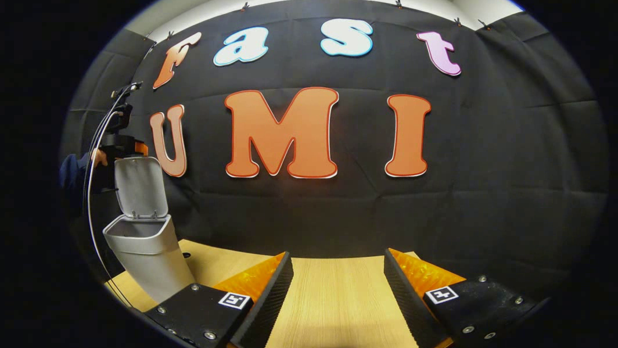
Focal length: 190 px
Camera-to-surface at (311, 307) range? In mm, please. 369
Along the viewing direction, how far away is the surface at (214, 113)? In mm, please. 536
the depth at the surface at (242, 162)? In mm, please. 549
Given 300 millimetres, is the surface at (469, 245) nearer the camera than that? no
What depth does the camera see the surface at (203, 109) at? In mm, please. 538
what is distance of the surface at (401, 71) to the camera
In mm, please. 468
